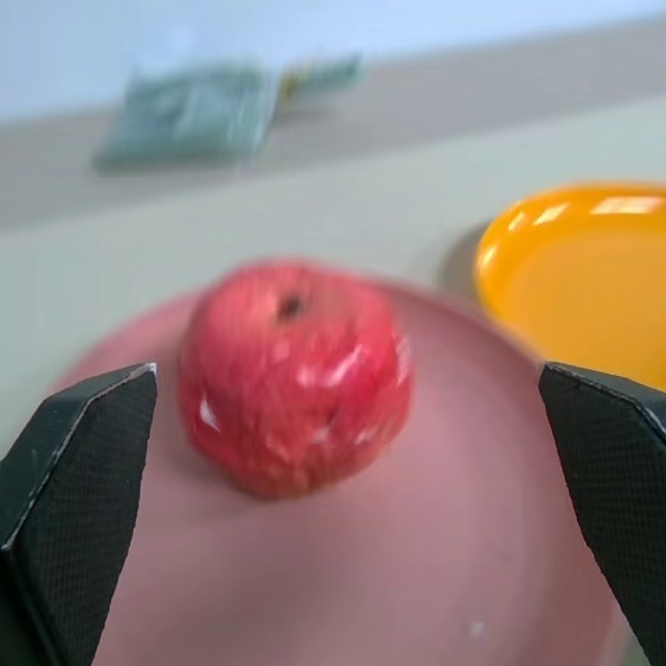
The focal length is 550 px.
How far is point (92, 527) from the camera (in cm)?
7.2
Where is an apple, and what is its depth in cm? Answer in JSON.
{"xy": [296, 375], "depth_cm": 16.5}
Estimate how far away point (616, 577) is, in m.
0.08
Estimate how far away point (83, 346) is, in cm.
25.2
